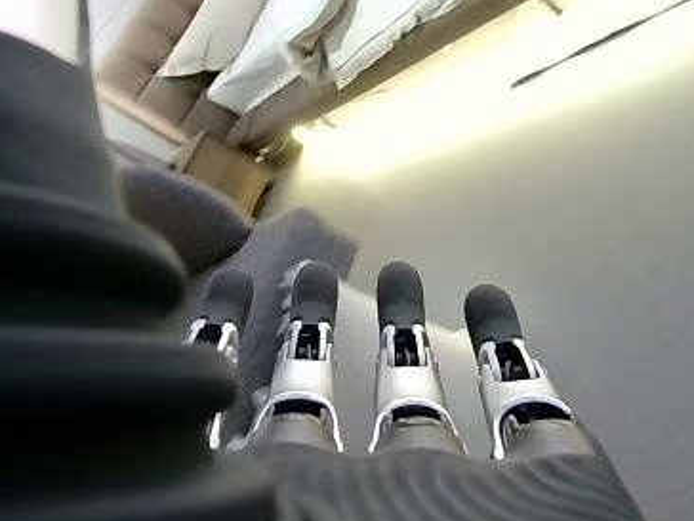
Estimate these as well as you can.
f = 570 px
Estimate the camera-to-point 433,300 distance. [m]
Approx. 1.19 m
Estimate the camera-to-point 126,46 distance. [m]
Approx. 2.38 m
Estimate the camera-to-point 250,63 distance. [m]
Approx. 2.11 m
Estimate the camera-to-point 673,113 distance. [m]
Approx. 0.94 m
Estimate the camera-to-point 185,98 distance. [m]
Approx. 2.51 m
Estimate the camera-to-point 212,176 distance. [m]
Approx. 2.23 m
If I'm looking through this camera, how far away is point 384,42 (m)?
Approx. 1.48 m
